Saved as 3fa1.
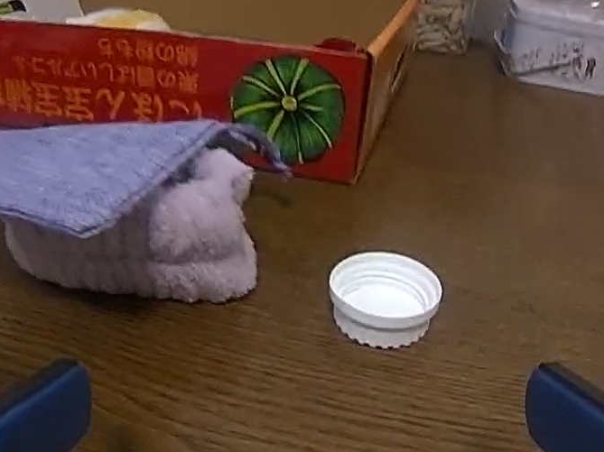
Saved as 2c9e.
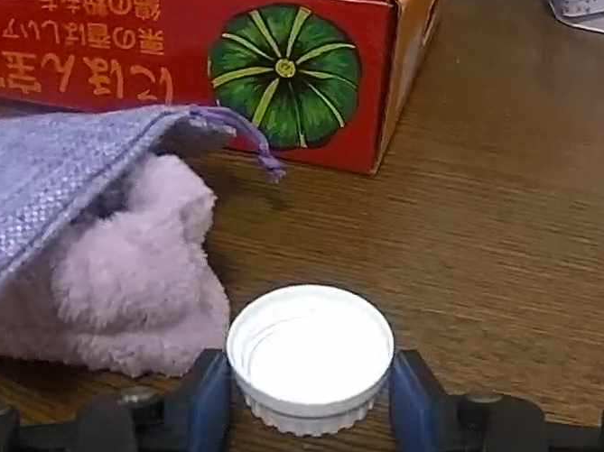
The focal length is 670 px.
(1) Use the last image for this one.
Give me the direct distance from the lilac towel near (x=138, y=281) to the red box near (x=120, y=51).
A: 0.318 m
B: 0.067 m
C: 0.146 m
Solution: C
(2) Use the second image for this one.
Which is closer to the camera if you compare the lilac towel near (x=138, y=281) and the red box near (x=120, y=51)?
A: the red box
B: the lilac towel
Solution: B
